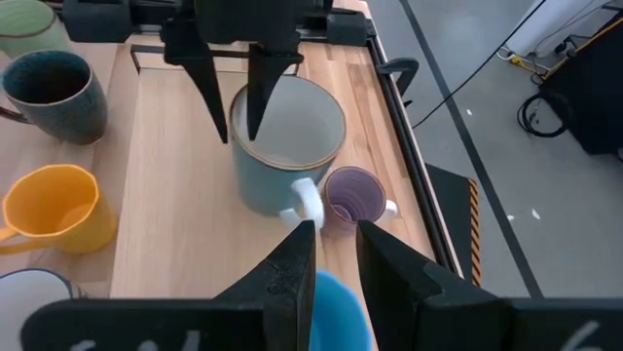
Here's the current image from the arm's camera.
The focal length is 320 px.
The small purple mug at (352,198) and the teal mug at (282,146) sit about 0.246m from each other.
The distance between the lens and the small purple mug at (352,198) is 0.488m.
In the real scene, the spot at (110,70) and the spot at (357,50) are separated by 0.509m, point to point.
